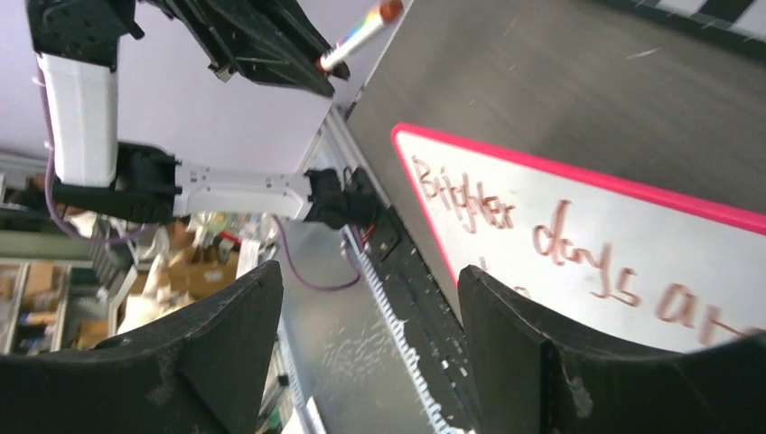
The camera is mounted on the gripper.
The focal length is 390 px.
The gripper must shift which way to line up with the marker, left or right? Answer: left
i need the depth for the whiteboard seen at (x=637, y=257)
Answer in inches. Just the number. Answer: 8.4
Relative to my fingertips, how far to the side is the whiteboard seen at (x=637, y=257)? Answer in inches. Just the number. Positive means right. Answer: 5.7
How far does the TCP still need to travel forward to reach the level of the marker? Answer in inches. Just the number. Answer: 6.6
